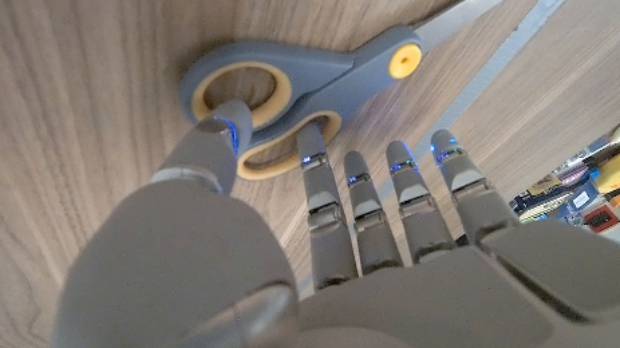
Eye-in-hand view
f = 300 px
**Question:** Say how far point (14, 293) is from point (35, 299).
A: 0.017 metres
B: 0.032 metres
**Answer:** A

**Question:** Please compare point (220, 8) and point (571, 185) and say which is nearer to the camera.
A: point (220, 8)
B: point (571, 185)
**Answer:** A

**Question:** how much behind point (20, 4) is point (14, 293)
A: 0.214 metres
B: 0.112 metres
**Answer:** B

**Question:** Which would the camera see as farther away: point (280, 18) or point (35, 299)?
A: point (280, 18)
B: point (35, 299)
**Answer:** B

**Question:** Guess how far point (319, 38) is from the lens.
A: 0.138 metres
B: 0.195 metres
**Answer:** A

